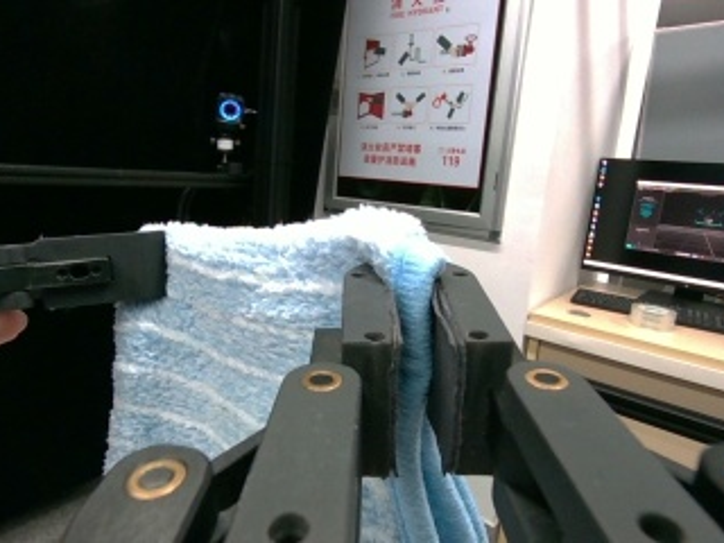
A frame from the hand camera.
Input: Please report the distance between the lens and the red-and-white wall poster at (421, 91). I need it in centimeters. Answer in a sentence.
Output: The depth of the red-and-white wall poster at (421, 91) is 138.7 cm.
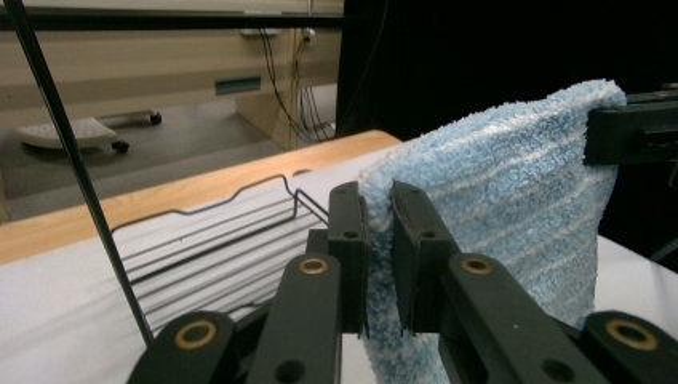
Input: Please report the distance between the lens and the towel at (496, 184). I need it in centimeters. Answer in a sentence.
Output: The depth of the towel at (496, 184) is 12.8 cm.
